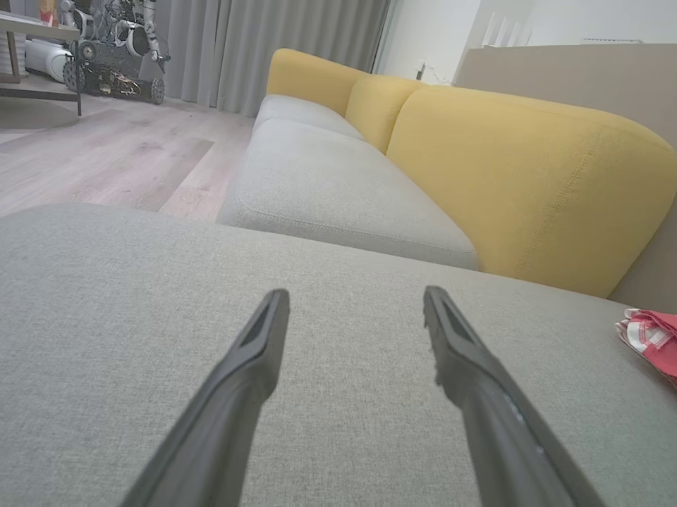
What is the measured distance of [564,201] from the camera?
654mm

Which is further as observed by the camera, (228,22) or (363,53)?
(363,53)

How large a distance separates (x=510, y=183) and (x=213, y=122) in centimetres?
261.1

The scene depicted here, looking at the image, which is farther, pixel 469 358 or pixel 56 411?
pixel 56 411

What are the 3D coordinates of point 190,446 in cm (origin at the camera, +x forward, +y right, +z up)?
(6.0, -2.6, -3.4)

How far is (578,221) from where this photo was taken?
0.661 m

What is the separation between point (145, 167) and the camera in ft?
5.207

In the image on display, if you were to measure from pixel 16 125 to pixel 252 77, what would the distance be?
2181 millimetres

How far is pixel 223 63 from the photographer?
3.315 metres

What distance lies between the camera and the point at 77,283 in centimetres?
29.4

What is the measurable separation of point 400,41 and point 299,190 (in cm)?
262.1

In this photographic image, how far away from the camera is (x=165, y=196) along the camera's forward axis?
1.379m

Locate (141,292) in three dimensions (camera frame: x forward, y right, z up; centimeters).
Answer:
(29.8, -16.8, -3.4)

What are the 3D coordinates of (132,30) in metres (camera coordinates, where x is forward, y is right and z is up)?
(2.729, -1.590, 1.731)

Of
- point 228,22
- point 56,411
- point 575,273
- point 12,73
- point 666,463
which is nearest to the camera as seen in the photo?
point 56,411

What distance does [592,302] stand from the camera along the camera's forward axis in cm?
56.0

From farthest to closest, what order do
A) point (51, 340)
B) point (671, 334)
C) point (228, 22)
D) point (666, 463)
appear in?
point (228, 22) > point (671, 334) > point (666, 463) > point (51, 340)

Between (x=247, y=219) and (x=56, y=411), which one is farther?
(x=247, y=219)

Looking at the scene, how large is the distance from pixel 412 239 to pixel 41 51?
3.364m

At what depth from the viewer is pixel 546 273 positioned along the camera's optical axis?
0.718 m

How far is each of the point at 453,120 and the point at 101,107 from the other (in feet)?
7.884

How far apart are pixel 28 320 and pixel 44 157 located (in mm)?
1563

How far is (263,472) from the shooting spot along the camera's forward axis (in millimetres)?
193
